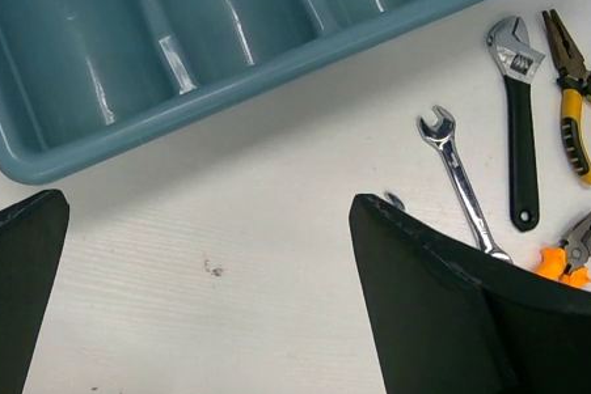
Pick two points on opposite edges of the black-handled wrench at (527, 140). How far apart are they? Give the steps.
Real size ~ 18.3 cm
Opposite edges: (511, 17), (538, 222)
Apparent size = sqrt((538 - 511)**2 + (222 - 17)**2) = 207 px
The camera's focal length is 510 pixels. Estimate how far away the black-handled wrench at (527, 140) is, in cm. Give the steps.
Depth = focal length * real size / apparent size = 510 * 18.3 / 207 = 45.1 cm
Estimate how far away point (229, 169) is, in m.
0.42
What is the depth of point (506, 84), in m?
0.45
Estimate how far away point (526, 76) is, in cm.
44.8
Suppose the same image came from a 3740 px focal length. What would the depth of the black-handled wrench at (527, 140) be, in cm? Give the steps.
Depth = focal length * real size / apparent size = 3740 * 18.3 / 207 = 330.6 cm
